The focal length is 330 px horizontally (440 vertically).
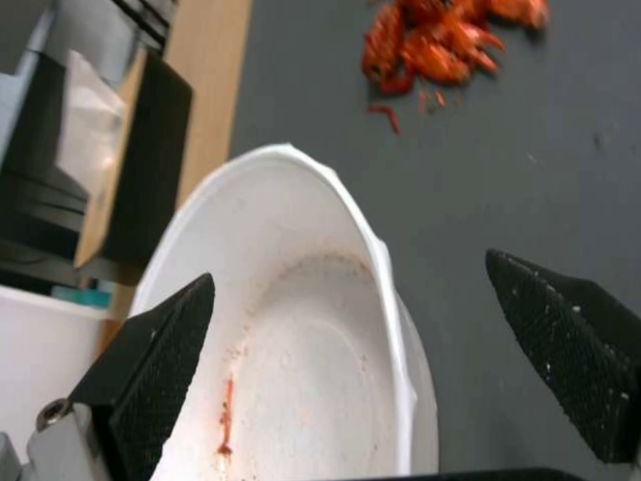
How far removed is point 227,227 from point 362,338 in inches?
5.14

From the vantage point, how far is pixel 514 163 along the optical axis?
21.0 centimetres

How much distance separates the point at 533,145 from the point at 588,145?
0.090 feet

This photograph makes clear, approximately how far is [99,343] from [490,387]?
52.0 cm

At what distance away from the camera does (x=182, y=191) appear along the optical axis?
45.4 cm

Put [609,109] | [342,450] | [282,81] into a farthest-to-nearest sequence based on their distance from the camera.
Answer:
[282,81]
[342,450]
[609,109]

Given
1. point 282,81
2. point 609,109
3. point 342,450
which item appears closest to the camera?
point 609,109

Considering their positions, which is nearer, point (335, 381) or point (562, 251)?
point (562, 251)

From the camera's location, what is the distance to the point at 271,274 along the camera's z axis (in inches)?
11.75

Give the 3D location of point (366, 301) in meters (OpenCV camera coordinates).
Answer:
(0.035, 0.035, 0.250)

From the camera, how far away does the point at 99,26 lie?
7.749ft

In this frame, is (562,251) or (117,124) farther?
(117,124)

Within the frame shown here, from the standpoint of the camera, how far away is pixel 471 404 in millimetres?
200

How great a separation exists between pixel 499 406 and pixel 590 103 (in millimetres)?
143

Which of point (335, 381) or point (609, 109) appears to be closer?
point (609, 109)

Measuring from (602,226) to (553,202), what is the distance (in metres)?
0.03

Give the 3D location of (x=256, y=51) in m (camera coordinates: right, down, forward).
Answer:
(-0.080, -0.178, 0.414)

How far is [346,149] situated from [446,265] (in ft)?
0.39

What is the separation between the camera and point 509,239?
0.670 ft

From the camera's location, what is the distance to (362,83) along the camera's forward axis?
29.9 centimetres

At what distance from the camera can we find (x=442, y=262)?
0.738 feet

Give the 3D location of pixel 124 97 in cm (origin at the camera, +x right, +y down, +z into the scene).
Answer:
(-25.9, -14.1, 43.1)

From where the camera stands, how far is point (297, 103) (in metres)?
0.35
